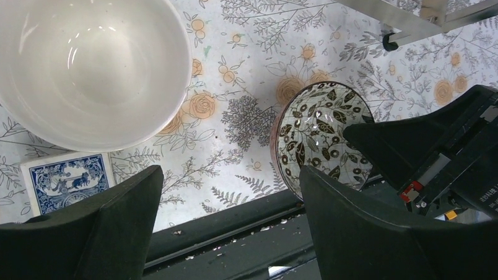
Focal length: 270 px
The left/right gap between the gripper fingers and the patterned bowl near (327, 106) measures 3.9 inches to the right.
The Euclidean distance from the gripper fingertips to the white bowl near (85, 44) is 6.1 inches.
To line the gripper up with the blue playing card, it needs to move 5.5 inches to the left.
